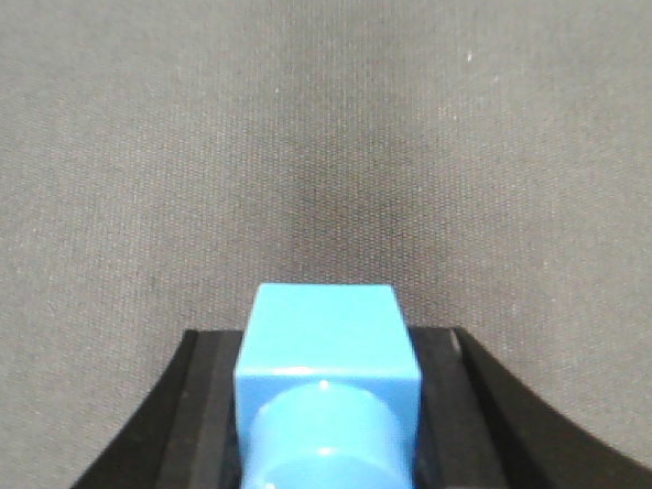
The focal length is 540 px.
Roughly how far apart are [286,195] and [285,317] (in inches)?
5.82

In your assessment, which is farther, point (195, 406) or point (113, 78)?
point (113, 78)

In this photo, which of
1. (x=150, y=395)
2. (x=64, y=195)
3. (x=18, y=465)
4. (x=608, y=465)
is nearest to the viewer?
(x=608, y=465)

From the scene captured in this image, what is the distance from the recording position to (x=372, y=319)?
0.311 feet

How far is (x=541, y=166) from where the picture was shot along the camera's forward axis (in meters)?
0.24

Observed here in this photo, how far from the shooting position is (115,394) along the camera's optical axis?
22.6 cm

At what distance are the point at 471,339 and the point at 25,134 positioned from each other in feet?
0.74

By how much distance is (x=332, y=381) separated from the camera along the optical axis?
82 millimetres

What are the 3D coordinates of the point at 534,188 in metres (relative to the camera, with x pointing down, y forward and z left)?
(-0.024, 0.238, -0.091)

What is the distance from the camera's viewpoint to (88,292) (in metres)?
0.23

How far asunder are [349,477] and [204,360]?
0.127ft

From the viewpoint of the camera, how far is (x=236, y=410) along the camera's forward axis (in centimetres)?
8.3

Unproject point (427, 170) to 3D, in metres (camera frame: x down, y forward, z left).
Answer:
(-0.033, 0.239, -0.045)

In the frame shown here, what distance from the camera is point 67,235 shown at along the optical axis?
0.24m

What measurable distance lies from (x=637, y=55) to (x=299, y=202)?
0.557 feet

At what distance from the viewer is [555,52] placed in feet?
0.82

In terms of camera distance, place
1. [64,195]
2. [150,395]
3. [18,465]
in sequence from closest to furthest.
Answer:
[150,395]
[18,465]
[64,195]

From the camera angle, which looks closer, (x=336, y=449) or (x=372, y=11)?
(x=336, y=449)

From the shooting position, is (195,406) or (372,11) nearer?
(195,406)

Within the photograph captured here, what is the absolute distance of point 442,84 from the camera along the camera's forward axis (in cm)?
24.8

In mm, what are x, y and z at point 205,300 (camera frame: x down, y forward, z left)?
(23, 231, 51)

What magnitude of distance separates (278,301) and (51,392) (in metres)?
0.17

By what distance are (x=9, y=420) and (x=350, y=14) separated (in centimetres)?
23.1
